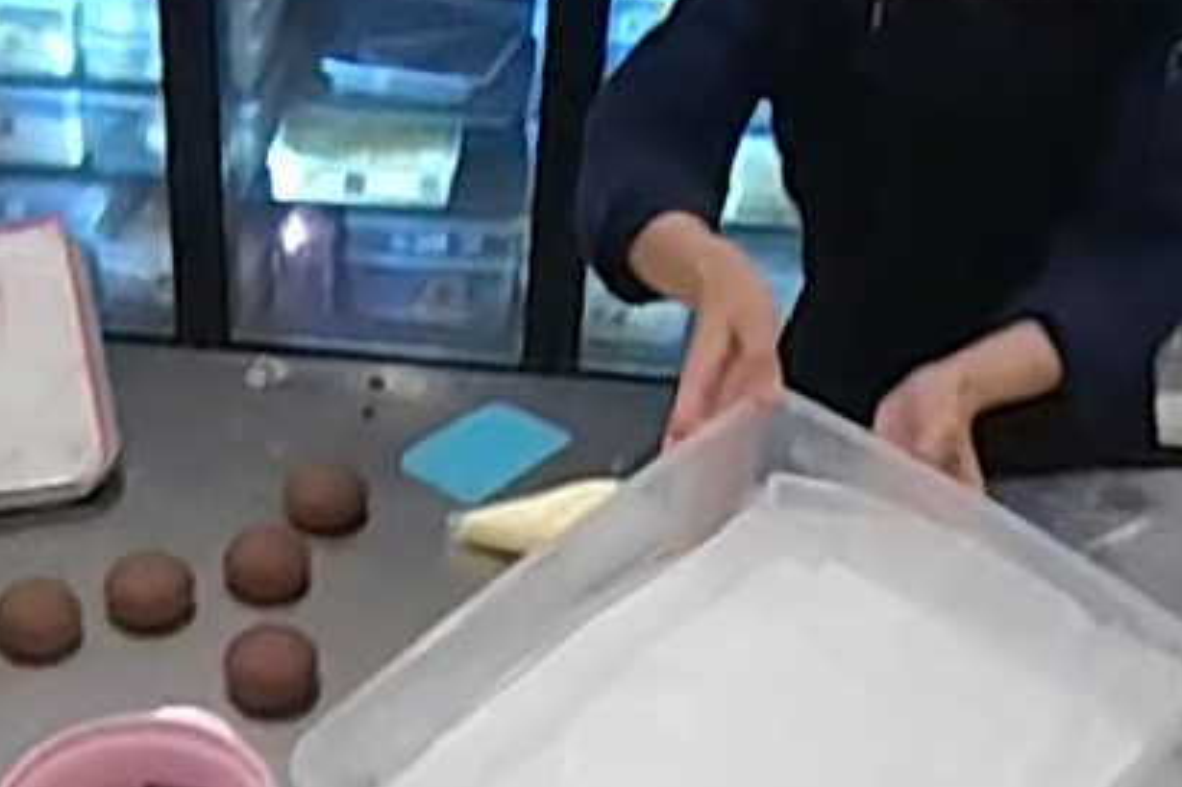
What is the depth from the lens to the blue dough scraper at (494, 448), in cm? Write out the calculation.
Edges: (401, 467), (569, 435)
Real size parallel to the image plane ~ 12.7 cm
Apparent size = sqrt((569 - 401)**2 + (467 - 435)**2) = 171 px
Focal length ~ 1810 px
Depth = focal length * real size / apparent size = 1810 * 12.7 / 171 = 134.4 cm
